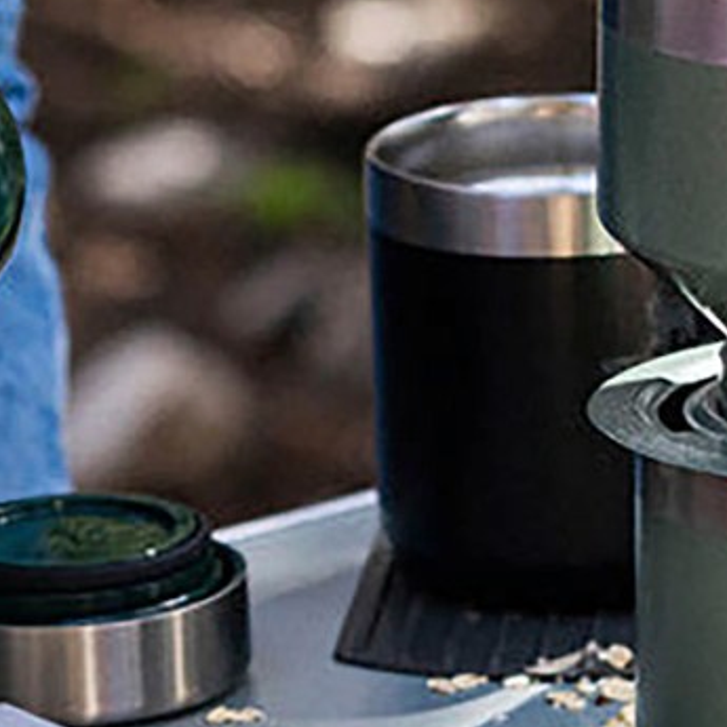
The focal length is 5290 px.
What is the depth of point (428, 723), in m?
1.18
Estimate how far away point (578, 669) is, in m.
1.21
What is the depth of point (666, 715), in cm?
108.2
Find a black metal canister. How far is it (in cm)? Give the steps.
Pixel: (502, 355)
Edges: (489, 100), (523, 610)
Apparent size = √((523 - 489)² + (610 - 100)²) = 511 px
Actual size ≈ 11.8 cm
Distance from the camera = focal length · actual size / apparent size = 5290 · 11.8 / 511 = 122.2 cm
